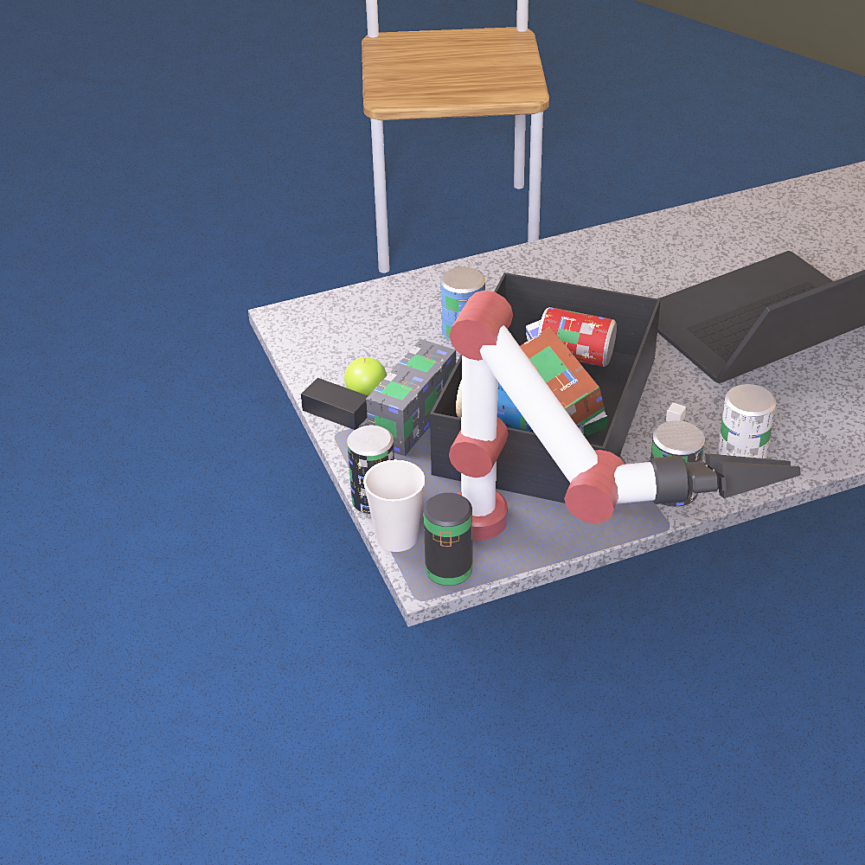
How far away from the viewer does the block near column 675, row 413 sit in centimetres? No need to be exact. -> 226cm
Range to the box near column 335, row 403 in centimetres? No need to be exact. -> 227cm
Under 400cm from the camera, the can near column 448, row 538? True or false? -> true
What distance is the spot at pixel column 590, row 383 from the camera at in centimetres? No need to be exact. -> 211cm
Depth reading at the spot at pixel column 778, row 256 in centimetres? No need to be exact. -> 260cm
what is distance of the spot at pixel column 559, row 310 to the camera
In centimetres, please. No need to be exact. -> 224cm
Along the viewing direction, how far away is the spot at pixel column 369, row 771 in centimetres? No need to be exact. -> 254cm
